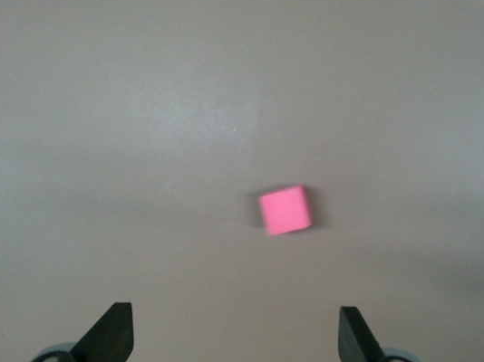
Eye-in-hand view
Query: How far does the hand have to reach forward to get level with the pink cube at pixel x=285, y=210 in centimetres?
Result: 34.1 cm.
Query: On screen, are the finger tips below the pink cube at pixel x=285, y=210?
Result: Yes.
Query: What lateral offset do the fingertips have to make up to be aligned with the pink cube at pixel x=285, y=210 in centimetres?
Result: It comes to 4.8 cm right.
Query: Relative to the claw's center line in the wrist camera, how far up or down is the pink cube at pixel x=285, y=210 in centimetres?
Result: About 0.8 cm up.
